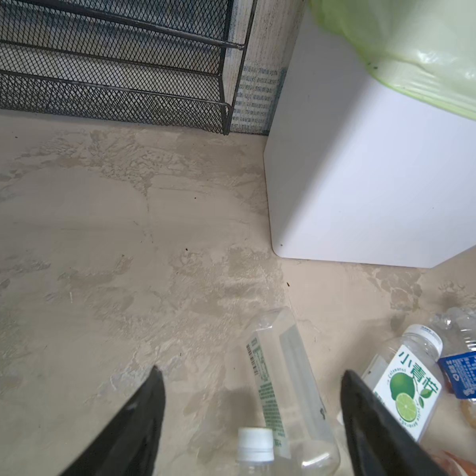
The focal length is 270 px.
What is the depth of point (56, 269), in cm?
28.8
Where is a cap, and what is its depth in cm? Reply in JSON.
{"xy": [255, 438], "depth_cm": 21.5}
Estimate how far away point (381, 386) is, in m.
0.266
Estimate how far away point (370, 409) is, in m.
0.073
